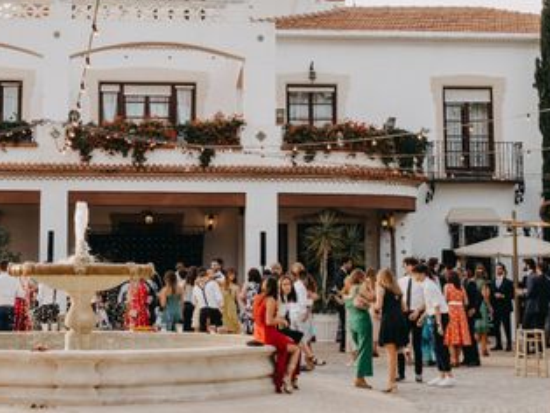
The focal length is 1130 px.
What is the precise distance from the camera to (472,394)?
558 inches

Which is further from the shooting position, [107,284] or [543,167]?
[543,167]

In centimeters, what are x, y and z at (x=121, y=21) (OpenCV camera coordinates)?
(-357, -432, 2614)

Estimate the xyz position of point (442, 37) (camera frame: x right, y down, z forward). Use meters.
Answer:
(4.34, -4.40, 29.73)

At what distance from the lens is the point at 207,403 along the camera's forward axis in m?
11.4

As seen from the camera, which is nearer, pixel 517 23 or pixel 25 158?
pixel 25 158

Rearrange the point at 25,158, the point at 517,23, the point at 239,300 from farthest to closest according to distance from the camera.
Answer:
the point at 517,23 → the point at 25,158 → the point at 239,300

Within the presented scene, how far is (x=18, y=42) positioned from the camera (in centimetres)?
2573

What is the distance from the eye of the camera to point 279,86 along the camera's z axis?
96.4ft

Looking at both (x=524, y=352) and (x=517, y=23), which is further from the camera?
(x=517, y=23)

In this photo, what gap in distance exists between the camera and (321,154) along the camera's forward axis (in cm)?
2615

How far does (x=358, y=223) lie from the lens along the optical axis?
29.0m

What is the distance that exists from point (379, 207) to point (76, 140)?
7098 millimetres

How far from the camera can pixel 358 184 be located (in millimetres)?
26118

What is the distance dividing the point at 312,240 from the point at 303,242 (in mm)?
3355

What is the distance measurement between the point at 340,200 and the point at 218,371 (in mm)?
14414

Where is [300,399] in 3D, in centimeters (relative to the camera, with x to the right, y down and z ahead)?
(26, 203, 1216)

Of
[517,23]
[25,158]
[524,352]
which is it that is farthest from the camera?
[517,23]

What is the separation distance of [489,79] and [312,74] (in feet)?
15.3

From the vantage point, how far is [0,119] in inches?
1038

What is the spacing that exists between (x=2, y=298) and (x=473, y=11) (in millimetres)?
19383

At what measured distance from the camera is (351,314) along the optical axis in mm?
15321

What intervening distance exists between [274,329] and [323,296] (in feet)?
37.6
